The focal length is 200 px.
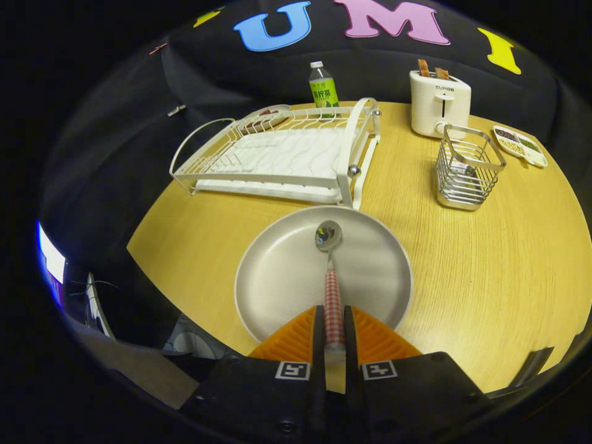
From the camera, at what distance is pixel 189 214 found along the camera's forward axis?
40.5 centimetres

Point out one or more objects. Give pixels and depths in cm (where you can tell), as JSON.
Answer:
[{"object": "white wire dish rack", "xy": [282, 155]}, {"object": "white toaster", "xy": [439, 102], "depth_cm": 23.1}, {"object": "green drink bottle", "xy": [323, 86], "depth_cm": 36.6}, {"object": "small divided dish", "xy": [520, 145]}, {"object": "wooden table", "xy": [491, 265], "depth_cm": 14.2}, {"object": "spoon", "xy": [331, 271]}]

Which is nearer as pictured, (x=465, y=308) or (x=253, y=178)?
(x=465, y=308)

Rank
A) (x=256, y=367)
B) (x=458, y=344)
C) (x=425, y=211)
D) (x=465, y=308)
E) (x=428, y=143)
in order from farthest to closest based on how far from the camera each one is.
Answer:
(x=428, y=143), (x=425, y=211), (x=465, y=308), (x=458, y=344), (x=256, y=367)

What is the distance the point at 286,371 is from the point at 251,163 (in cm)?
42.8

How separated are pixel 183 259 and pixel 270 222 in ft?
0.627

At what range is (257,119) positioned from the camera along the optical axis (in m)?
0.444

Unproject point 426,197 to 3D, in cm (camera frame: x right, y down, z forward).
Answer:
(17.8, -4.1, 23.6)

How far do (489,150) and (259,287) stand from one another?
507 mm

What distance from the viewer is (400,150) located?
1.038 feet

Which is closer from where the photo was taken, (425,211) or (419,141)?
(425,211)

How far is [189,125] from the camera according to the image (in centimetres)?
78.6

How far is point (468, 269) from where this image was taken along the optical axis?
0.155 m

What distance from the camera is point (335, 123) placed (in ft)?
1.431

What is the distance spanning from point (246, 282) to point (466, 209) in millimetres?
308

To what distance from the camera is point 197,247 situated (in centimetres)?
33.1

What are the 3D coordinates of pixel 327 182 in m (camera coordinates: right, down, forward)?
(0.033, -0.050, 0.216)

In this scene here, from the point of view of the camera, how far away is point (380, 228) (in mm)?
202
